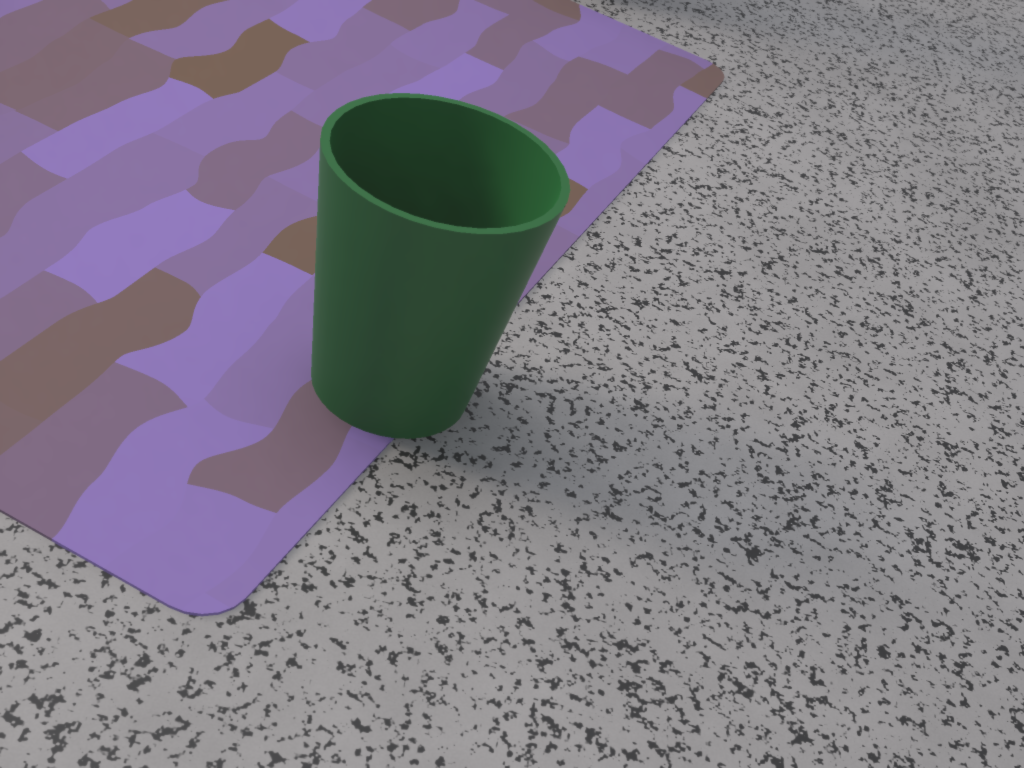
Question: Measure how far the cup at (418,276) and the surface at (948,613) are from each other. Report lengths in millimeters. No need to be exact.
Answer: 221 mm.

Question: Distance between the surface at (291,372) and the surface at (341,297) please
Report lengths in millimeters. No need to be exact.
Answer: 58 mm.

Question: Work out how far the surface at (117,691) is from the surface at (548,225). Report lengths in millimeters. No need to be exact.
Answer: 188 mm.

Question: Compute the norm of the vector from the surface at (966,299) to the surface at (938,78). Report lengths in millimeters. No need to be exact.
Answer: 249 mm.

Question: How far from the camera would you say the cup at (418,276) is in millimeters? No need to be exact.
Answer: 440 mm.

